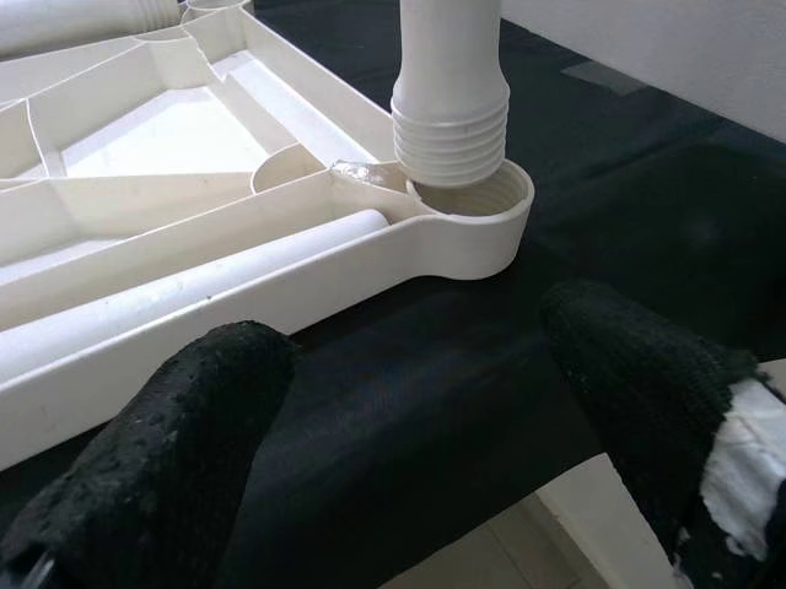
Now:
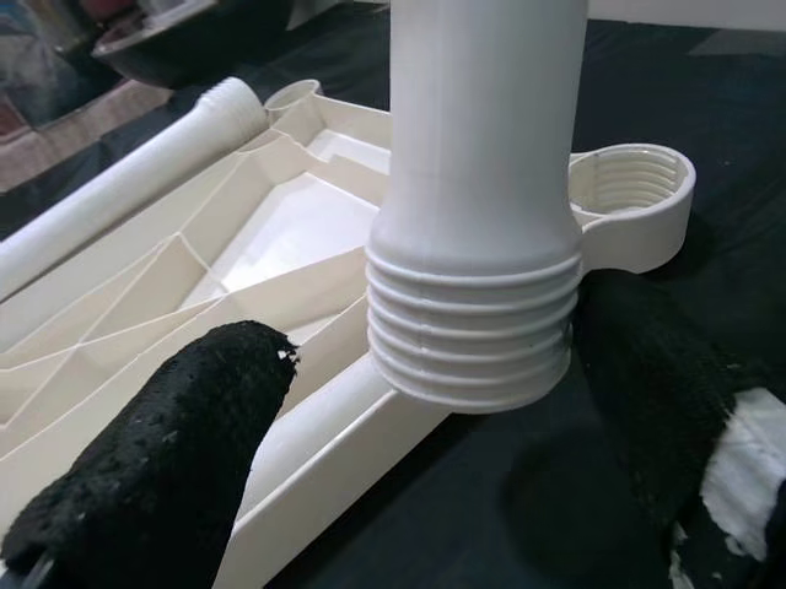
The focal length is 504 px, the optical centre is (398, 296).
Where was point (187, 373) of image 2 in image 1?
on the gripper
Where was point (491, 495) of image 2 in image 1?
hidden
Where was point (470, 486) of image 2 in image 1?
hidden
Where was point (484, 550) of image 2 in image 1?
hidden
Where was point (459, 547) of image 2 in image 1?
hidden
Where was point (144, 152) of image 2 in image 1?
out of view
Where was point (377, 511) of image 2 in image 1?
hidden
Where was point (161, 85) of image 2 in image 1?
out of view
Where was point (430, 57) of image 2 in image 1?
out of view
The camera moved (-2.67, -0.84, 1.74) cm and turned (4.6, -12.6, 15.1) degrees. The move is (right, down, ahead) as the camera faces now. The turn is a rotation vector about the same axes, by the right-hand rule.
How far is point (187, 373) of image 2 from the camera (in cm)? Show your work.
In image 1: it moves with the camera, so can't triangulate
Depth by eye: about 7.2 cm
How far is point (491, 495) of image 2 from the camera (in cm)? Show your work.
In image 1: hidden, so can't triangulate
Depth by eye: about 15.4 cm
